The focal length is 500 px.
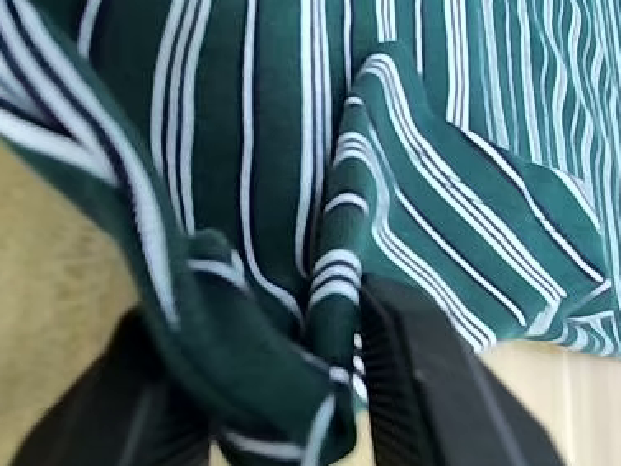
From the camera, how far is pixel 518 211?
0.20 m

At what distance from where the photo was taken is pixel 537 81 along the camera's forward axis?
0.872 feet

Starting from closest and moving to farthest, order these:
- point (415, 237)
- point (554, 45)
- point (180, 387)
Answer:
point (180, 387)
point (415, 237)
point (554, 45)

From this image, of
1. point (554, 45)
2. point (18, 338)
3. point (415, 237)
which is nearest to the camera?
point (18, 338)

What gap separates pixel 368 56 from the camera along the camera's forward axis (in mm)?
164

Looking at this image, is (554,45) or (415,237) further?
(554,45)

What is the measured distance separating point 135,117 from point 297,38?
54mm

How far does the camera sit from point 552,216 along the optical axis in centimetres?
22.4

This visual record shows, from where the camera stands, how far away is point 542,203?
220 millimetres

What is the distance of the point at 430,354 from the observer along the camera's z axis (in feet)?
0.23

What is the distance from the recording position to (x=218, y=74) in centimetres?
12.0

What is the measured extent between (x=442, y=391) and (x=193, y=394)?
0.03 m

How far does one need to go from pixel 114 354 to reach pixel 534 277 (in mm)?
178

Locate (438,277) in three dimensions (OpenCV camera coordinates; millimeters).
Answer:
(41, 15, 171)

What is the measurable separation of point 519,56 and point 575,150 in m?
0.08

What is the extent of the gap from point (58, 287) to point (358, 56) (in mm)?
112

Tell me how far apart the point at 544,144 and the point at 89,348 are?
0.24 metres

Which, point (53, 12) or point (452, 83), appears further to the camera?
point (452, 83)

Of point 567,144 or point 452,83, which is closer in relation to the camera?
point 452,83

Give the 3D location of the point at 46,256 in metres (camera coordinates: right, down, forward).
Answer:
(-0.056, 0.005, 0.100)

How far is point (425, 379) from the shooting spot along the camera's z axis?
67 mm

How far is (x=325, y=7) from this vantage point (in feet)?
0.50

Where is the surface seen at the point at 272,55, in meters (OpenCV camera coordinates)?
(-0.010, -0.046, 0.131)
